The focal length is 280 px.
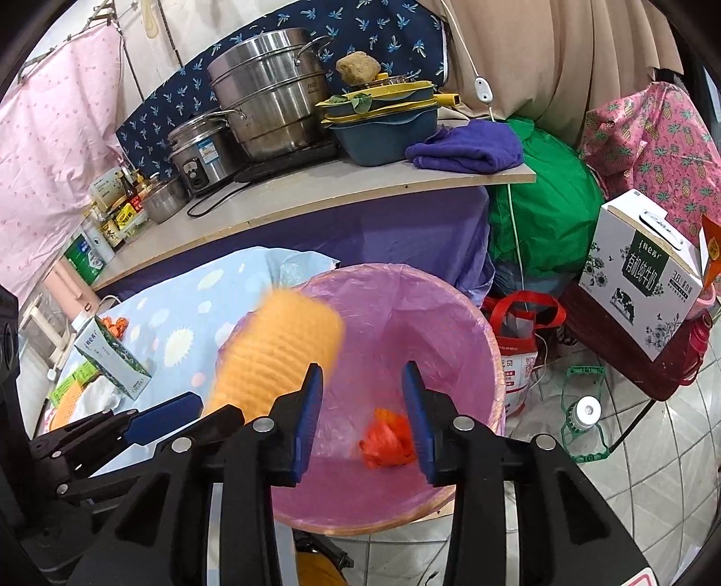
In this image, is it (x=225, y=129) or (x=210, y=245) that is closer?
(x=210, y=245)

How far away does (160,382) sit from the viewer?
27.9 cm

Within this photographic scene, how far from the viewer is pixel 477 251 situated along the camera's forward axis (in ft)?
1.89

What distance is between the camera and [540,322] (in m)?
0.61

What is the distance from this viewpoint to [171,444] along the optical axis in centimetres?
6.0

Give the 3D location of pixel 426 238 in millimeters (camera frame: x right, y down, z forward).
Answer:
(134, -135, 565)

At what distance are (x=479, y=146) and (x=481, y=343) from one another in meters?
0.31

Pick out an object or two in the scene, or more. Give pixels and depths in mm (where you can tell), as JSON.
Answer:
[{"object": "crumpled red wrapper", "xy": [388, 439]}, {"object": "large milk box", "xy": [644, 279]}, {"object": "green bag", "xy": [540, 216], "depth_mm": 462}, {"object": "bin", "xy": [451, 325], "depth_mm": 248}]

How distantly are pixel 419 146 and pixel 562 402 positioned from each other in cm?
56.1

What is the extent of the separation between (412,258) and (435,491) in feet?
1.69

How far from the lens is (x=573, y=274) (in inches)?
20.31

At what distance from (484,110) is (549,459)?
87.7 cm

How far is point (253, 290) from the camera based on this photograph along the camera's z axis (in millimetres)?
367

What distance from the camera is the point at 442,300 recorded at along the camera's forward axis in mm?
246

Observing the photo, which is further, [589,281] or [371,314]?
[589,281]

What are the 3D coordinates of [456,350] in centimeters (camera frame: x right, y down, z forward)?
(8.9, 4.5, 25.1)

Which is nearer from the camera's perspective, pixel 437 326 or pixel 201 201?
pixel 437 326

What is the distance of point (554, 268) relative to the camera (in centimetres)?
51.9
